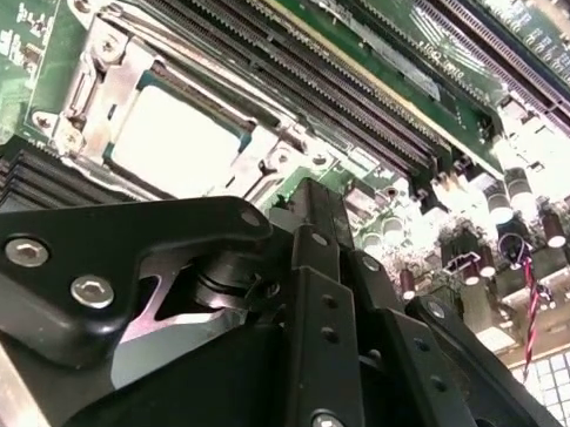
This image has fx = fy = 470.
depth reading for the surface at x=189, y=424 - 0.060 metres
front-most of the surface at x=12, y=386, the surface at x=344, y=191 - The surface at x=12, y=386
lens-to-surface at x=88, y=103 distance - 0.167 metres
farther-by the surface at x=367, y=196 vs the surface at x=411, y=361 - 0.098 metres
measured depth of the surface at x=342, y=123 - 0.162 metres
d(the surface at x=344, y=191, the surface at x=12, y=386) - 0.138 metres
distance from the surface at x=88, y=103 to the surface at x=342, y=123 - 0.091 metres
